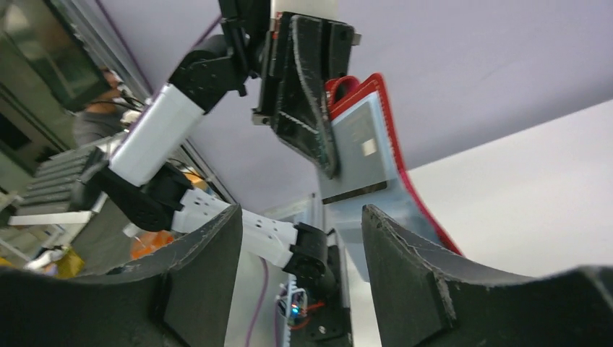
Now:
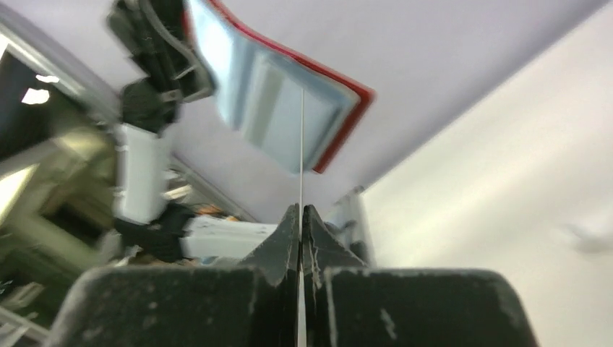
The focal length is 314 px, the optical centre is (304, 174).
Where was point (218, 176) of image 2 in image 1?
[200, 138]
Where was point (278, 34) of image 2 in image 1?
hidden
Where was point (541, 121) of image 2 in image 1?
[528, 196]
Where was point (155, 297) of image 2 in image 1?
on the gripper
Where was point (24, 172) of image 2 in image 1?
out of view
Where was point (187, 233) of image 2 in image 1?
[178, 213]
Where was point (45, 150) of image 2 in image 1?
out of view
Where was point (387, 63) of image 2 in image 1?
[409, 88]
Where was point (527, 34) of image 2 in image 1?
[533, 105]
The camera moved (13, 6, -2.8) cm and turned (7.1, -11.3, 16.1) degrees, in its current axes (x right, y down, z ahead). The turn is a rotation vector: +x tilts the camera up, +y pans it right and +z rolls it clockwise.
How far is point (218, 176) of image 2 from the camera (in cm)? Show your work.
Same point in image 1: (200, 138)
Lens distortion: small
With the camera's turn undone = (200, 138) rotated by (-7.1, 11.3, -16.1) degrees = (264, 198)
Shift in x = 264 − 218 = 46 px
Pixels from centre = 264 − 304 = -40 px
Depth = (focal length × move right − pixels from centre × move ahead) / shift = (314 × 13 − (-40) × (-2.8)) / 46 = (4082 − 112) / 46 = 3970 / 46 = 86.3 cm
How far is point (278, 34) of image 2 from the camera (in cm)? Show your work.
Same point in image 1: hidden, so can't triangulate
Estimated depth ≈ 66.9 cm
